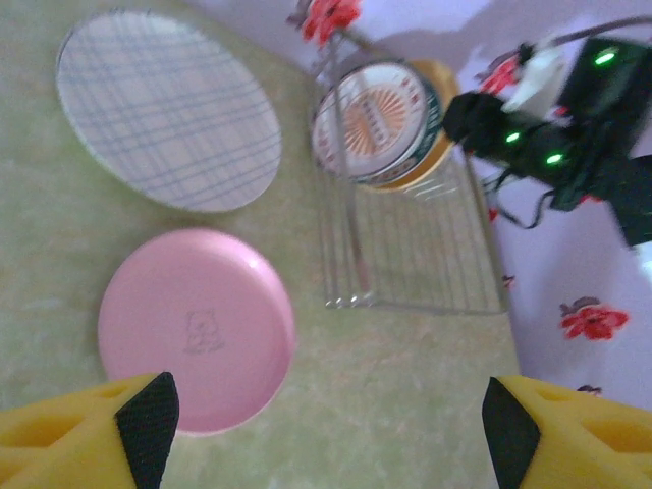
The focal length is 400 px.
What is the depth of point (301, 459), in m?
0.435
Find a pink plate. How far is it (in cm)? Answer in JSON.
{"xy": [198, 310], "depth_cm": 41.5}
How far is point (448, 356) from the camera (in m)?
0.662
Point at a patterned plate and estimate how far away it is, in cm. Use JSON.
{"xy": [161, 104], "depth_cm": 45.0}
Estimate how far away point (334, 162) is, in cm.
57.1
